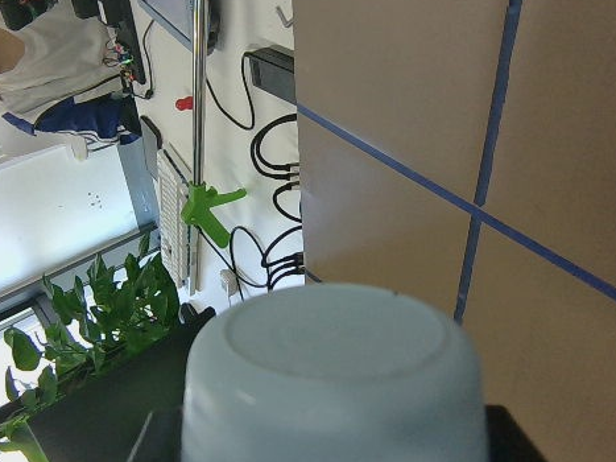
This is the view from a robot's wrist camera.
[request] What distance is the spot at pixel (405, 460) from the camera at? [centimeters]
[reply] 11.2 centimeters
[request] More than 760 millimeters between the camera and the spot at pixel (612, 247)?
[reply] no
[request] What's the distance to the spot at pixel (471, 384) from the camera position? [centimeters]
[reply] 12.4 centimeters
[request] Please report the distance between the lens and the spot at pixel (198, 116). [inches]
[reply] 34.4 inches
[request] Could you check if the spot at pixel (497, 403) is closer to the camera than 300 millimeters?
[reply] no
